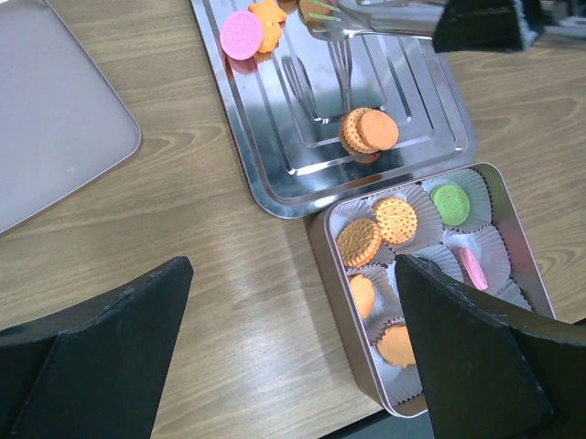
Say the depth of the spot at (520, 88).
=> 44.1 centimetres.
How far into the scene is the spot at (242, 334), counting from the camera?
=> 32.3 centimetres.
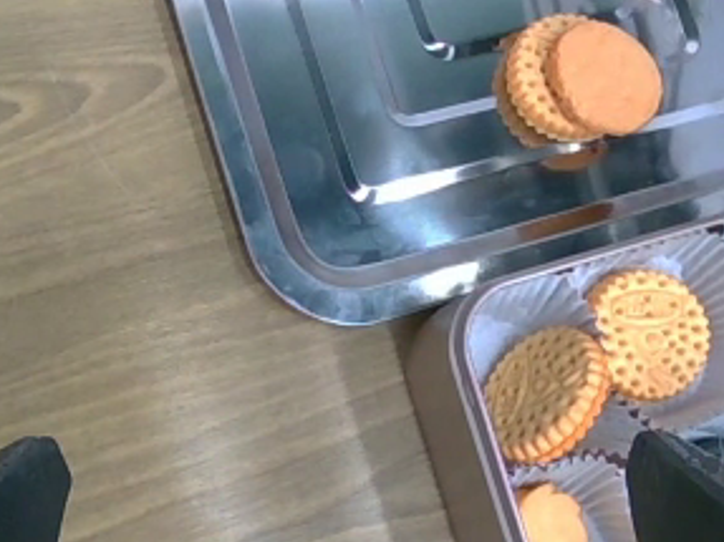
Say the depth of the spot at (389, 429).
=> 33.9 centimetres.
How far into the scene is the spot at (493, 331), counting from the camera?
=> 34.1 centimetres.
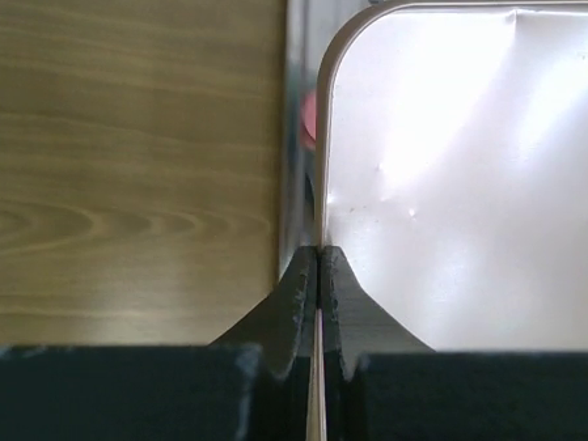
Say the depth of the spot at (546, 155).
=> 17.8 centimetres.
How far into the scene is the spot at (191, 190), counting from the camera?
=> 35.0 centimetres.
